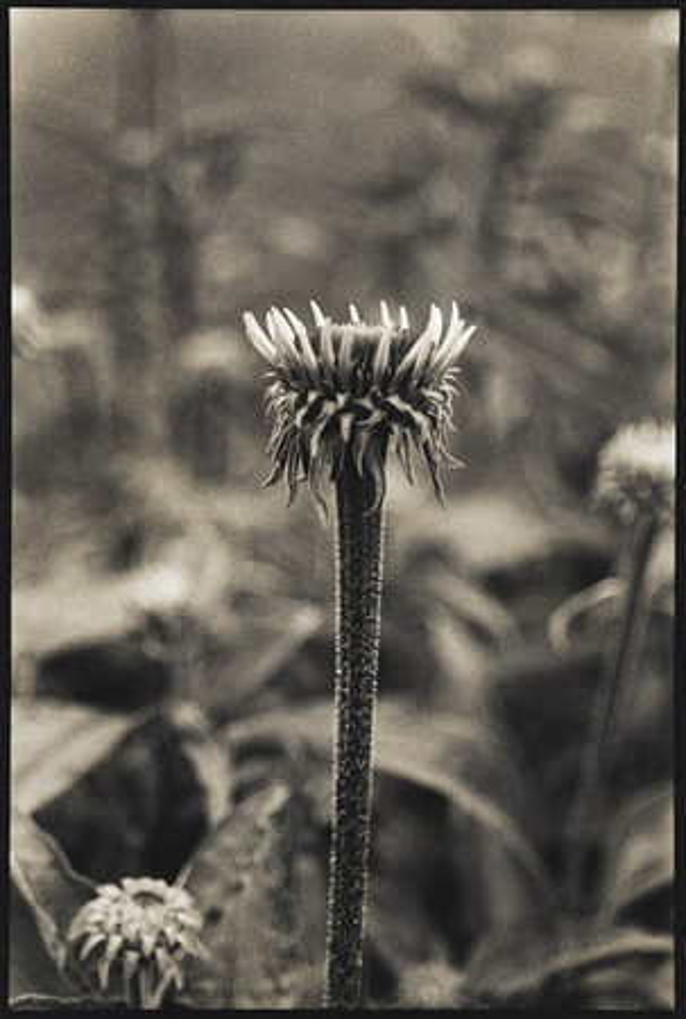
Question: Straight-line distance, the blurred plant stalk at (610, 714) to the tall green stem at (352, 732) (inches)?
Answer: About 4in, straight-line.

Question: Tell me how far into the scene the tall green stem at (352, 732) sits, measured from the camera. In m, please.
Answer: It's about 0.39m away.

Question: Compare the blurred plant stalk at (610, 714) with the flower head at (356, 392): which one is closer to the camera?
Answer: The flower head, by the look of it.

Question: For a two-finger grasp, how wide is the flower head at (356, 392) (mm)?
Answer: That'd be about 39mm.

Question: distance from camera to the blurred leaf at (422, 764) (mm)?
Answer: 453mm from the camera.

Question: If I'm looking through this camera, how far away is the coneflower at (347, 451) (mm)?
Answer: Maybe 374mm.

